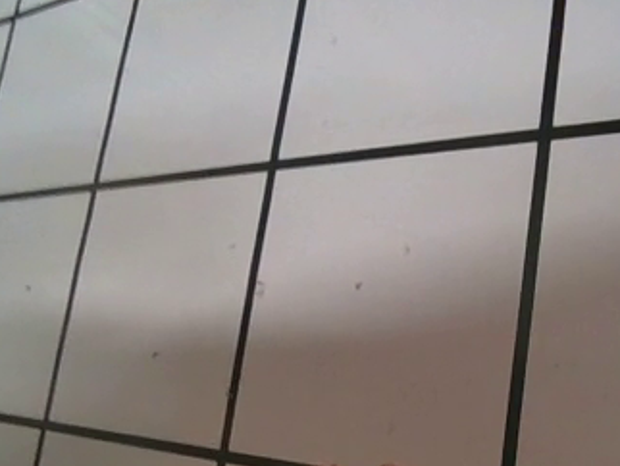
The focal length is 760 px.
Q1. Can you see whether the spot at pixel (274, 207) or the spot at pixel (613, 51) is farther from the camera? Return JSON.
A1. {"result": "spot at pixel (274, 207)"}

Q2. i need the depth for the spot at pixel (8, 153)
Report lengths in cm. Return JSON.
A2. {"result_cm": 38.8}

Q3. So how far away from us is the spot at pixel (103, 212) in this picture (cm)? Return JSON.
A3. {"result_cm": 32.6}

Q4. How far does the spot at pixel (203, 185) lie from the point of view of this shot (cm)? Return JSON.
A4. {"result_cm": 29.1}

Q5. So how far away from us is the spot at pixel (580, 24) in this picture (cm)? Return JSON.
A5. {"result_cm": 21.2}

